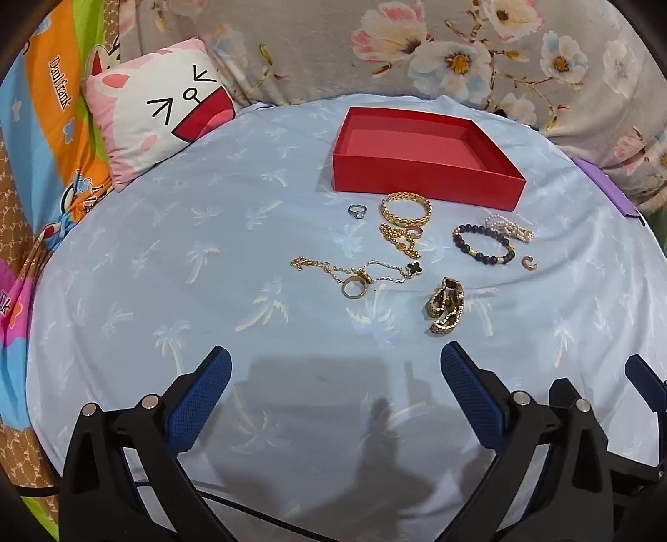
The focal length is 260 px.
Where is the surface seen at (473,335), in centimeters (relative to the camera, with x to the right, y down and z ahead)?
(10.7, 4.9, 17.1)

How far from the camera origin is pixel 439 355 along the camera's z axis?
16.4cm

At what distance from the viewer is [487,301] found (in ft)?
0.62

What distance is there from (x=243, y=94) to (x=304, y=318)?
69.2cm

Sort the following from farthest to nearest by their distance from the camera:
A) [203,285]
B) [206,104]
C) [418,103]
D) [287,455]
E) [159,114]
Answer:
[418,103] > [206,104] > [159,114] > [203,285] > [287,455]

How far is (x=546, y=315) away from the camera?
0.563 ft

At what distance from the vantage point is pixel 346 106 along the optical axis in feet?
1.67

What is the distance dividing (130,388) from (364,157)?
32.0 cm

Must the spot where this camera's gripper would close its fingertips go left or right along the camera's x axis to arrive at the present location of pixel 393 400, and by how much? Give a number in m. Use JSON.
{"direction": "right", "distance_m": 0.039}

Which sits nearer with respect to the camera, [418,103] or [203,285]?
[203,285]

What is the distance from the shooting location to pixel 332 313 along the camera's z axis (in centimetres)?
19.2

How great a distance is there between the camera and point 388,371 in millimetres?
160

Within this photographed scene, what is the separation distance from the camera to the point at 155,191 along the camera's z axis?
0.35 metres

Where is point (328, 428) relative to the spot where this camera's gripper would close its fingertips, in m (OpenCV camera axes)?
(-0.003, 0.063, 0.007)

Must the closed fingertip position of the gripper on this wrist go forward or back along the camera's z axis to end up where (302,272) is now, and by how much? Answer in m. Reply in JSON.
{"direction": "forward", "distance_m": 0.089}

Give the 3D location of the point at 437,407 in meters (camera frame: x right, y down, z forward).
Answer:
(0.067, 0.089, 0.140)

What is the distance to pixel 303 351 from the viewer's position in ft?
0.57

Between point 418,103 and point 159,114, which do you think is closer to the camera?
point 159,114

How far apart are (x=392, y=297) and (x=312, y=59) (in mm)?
618

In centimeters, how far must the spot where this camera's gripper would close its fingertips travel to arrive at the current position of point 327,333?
5.2

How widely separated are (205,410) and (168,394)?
0.055 feet

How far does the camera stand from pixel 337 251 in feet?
0.77

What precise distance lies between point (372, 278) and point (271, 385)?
0.12m

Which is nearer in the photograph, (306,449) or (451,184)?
(306,449)

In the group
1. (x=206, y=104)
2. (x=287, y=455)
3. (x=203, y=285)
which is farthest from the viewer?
(x=206, y=104)

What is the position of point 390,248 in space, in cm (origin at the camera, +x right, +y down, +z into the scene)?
(5.3, -2.0, 23.4)

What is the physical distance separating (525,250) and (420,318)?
0.541 feet
